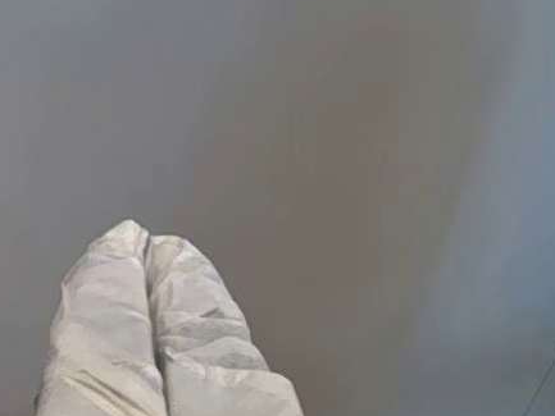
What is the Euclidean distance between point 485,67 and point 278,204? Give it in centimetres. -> 12.2 cm
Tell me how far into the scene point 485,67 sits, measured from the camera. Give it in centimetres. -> 47.3 cm
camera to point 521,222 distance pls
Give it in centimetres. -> 56.4 cm
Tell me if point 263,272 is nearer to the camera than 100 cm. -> Yes
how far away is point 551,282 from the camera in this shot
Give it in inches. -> 24.2 in
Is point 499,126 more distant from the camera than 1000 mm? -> No
